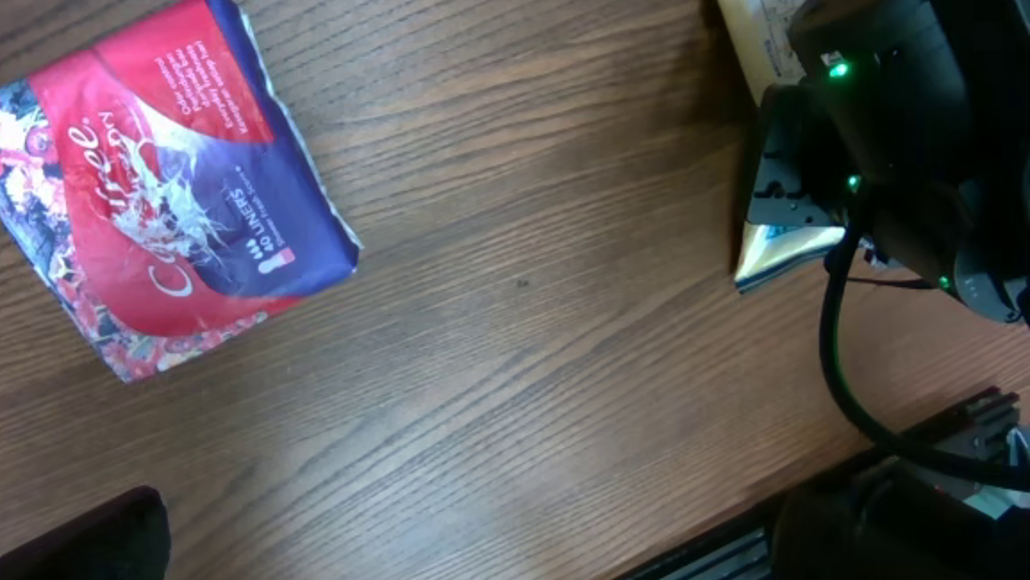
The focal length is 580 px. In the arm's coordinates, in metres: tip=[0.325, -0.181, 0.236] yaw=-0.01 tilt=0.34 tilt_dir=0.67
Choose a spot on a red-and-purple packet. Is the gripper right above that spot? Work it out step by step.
Red-and-purple packet: pixel (134, 159)
Going straight down, the gripper lands at: (343, 273)
Offset right in the picture ≈ -0.085 m
Offset up in the picture ≈ 0.059 m
Picture right, in the arm's axes = (cos(yaw), sin(yaw)) = (cos(-0.01), sin(-0.01)) = (1.000, -0.010)
Picture up, in the arm's axes = (-sin(yaw), cos(yaw)) = (0.010, 1.000)
Move = offset right * picture right + offset up * picture up = -0.085 * (1.000, -0.010) + 0.059 * (0.010, 1.000) = (-0.084, 0.060) m
New position = tip + move = (0.325, -0.181) + (-0.084, 0.060) = (0.241, -0.121) m
Distance to move = sqrt((-0.084)^2 + 0.060^2) = 0.103 m
Lined up (within 0.02 m)? 0.103 >= 0.02, so no
